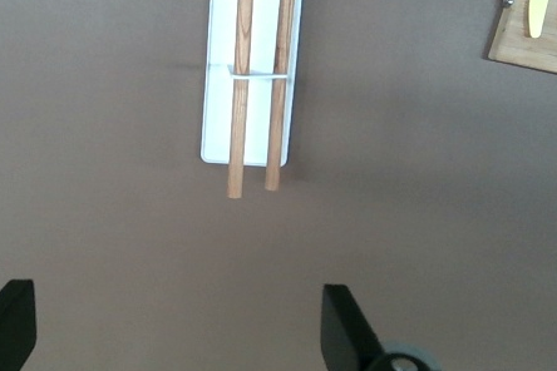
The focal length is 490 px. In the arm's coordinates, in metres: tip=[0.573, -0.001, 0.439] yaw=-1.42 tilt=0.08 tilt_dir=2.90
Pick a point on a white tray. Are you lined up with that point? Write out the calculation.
White tray: pixel (218, 103)
Where the gripper would land: (212, 121)
Error right in the picture ≈ 0.008 m
Error up in the picture ≈ 0.022 m
Picture right, in the arm's axes = (cos(yaw), sin(yaw)) = (cos(-1.42), sin(-1.42)) = (0.150, -0.989)
Picture up, in the arm's axes = (-sin(yaw), cos(yaw)) = (0.989, 0.150)
Move = error right * picture right + error up * picture up = 0.008 * (0.150, -0.989) + 0.022 * (0.989, 0.150) = (0.023, -0.005) m
Target = tip + move = (0.573, -0.001) + (0.023, -0.005) = (0.596, -0.006) m
Distance to move = sqrt(0.023^2 + (-0.005)^2) = 0.024 m
Lined up (within 0.02 m)? 0.024 >= 0.02, so no
